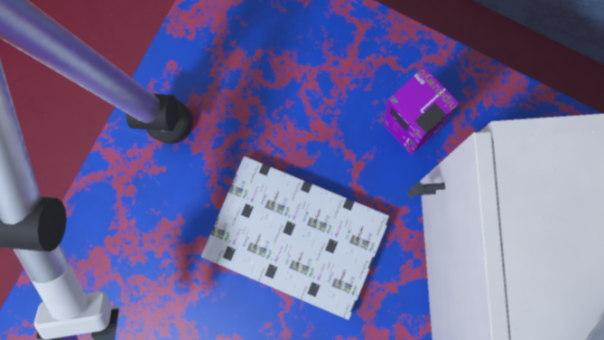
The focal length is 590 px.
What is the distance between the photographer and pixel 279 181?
3.066 feet

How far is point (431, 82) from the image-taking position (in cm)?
76.4

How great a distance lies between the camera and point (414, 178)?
3.095ft

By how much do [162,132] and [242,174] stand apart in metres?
0.143

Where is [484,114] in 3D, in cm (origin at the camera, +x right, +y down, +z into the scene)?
(29.4, -8.9, 94.2)

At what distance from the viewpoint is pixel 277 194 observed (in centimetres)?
93.3

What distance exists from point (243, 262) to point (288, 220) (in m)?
0.096

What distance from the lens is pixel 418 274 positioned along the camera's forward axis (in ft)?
3.043

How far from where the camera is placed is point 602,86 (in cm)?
152.0

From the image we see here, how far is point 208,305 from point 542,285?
620 mm

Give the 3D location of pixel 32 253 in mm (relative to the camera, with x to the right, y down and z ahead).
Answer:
(-273, 85, 625)

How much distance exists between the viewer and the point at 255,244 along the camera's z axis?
36.55 inches

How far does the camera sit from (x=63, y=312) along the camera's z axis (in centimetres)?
68.7

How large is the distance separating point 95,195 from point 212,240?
0.714ft

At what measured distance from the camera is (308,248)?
36.18 inches

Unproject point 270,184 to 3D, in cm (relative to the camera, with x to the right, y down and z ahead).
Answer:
(-4.9, 2.2, 93.5)
